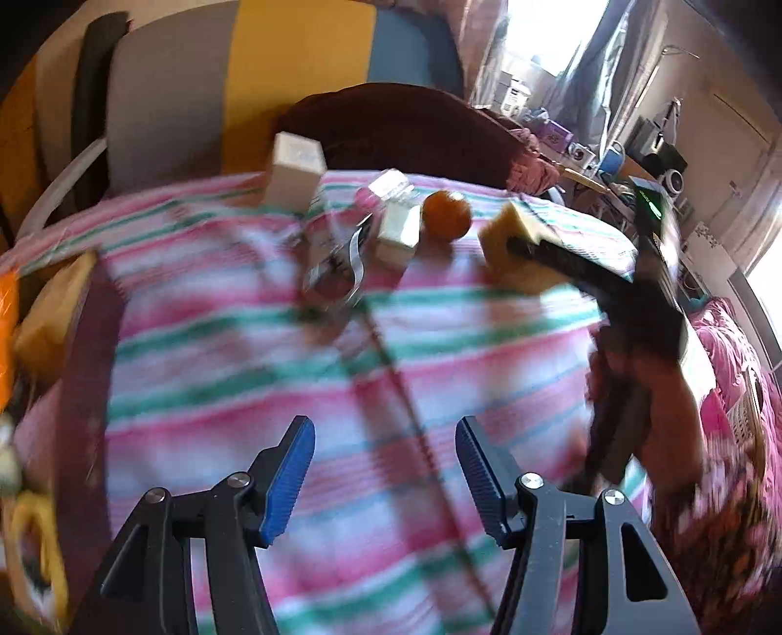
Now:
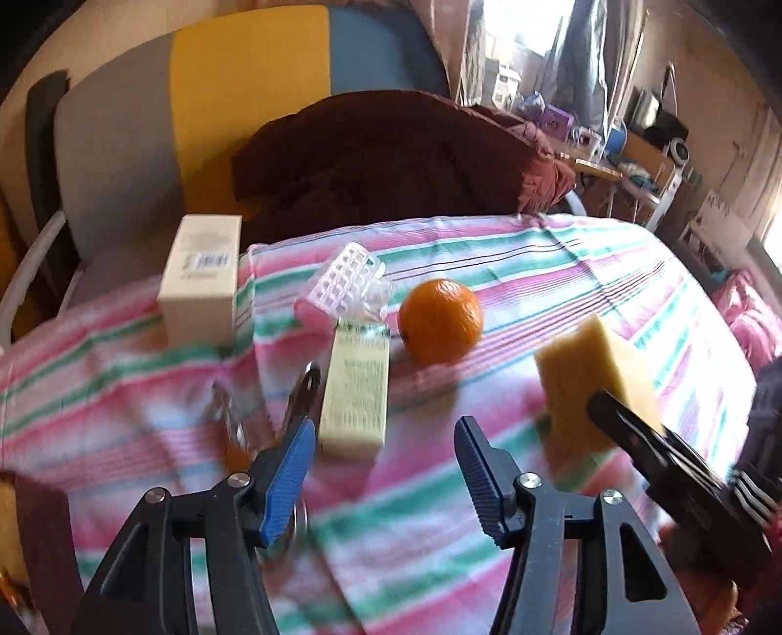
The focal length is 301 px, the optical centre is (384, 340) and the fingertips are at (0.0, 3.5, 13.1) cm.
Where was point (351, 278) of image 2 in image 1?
[391, 187]
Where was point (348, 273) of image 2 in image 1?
[389, 184]
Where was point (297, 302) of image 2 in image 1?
[356, 193]
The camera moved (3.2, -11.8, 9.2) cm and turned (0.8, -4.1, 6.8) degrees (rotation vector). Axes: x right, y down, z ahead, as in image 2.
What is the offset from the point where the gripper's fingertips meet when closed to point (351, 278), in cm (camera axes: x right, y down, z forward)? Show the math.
In image 1: (391, 187)
Lens distortion: too large to triangulate
Depth ≈ 19.3 cm
Right of the camera ≈ -2.2 cm
Down from the camera ≈ -4.1 cm
From the fingertips = (right, down, depth) − fingertips = (-2.2, -4.1, 19.3) − (0.0, 3.5, 13.1) = (-2.2, -7.6, 6.2) cm
If I closed now, would that point be between the fingertips? no
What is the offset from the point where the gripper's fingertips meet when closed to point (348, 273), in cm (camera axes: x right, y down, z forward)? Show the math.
In image 1: (389, 184)
Lens distortion: too large to triangulate
Depth ≈ 19.6 cm
Right of the camera = (x − centre x) × depth ÷ focal length = (348 − 384) × 19.6 ÷ 301 = -2.3 cm
Down from the camera = (y − centre y) × depth ÷ focal length = (273 − 340) × 19.6 ÷ 301 = -4.4 cm
From the fingertips = (right, down, depth) − fingertips = (-2.3, -4.4, 19.6) − (0.0, 3.5, 13.1) = (-2.3, -7.9, 6.5) cm
If I closed now, would that point be between the fingertips? no
